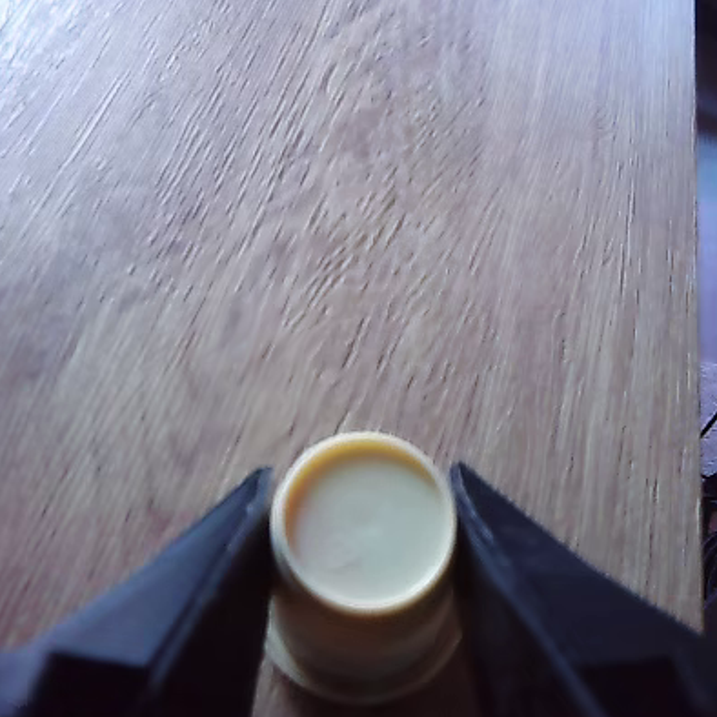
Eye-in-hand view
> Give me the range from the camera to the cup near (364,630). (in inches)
4.3 inches
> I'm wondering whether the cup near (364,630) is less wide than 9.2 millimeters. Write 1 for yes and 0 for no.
0
